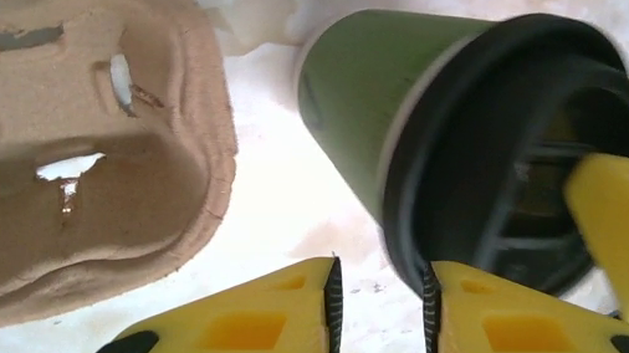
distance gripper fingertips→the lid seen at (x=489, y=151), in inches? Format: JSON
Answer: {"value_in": 1.4}
